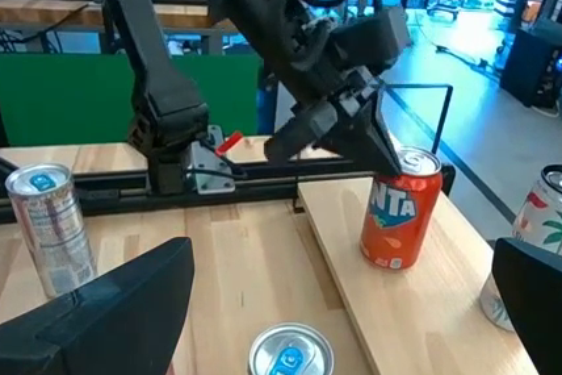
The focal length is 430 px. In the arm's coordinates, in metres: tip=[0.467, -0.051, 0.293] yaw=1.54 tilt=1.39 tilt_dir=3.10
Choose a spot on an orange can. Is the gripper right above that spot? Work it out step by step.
Orange can: at (405, 195)
Where the gripper would land: below the image
Error right in the image ≈ 0.085 m
Error up in the image ≈ 0.257 m
Image right, in the arm's axes = (cos(yaw), sin(yaw)) = (cos(1.54), sin(1.54)) = (0.031, 1.000)
Image up, in the arm's axes = (-sin(yaw), cos(yaw)) = (-1.000, 0.031)
Move = error right * image right + error up * image up = 0.085 * (0.031, 1.000) + 0.257 * (-1.000, 0.031) = (-0.254, 0.093) m
New position = tip + move = (0.467, -0.051) + (-0.254, 0.093) = (0.213, 0.042) m
Length of the move = sqrt((-0.254)^2 + 0.093^2) = 0.270 m
Lined up (within 0.02 m)? 0.270 >= 0.02, so no
